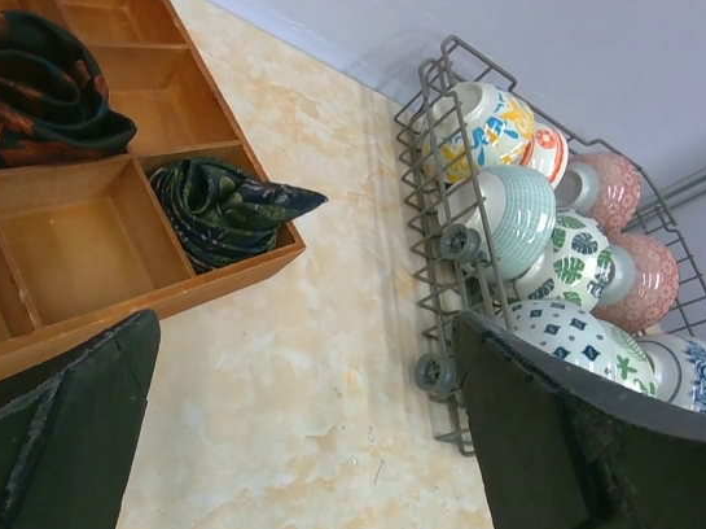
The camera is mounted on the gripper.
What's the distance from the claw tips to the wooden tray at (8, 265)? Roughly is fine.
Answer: 0.16 m
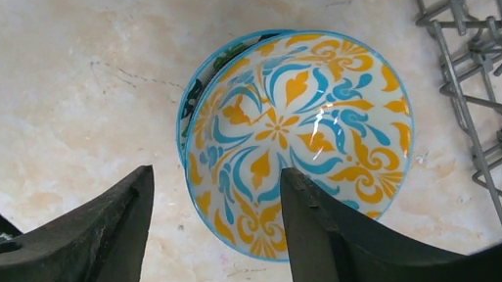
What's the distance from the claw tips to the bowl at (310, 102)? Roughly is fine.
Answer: 0.10 m
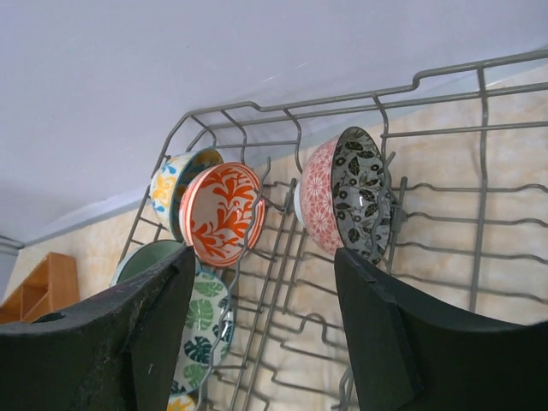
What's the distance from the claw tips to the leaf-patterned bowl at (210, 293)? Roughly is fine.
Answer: 0.24 m
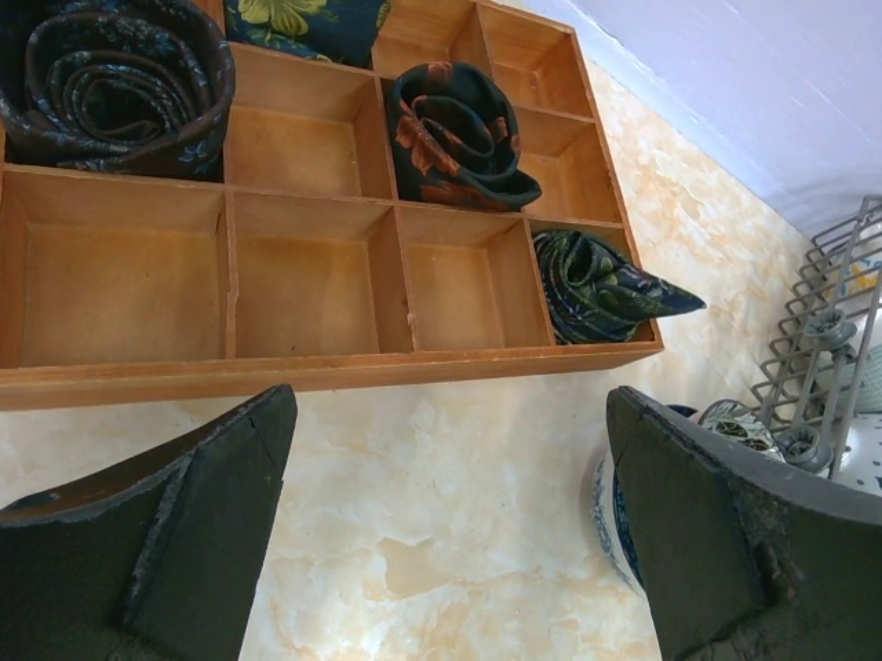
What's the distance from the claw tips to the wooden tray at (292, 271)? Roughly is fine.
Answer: 0.18 m
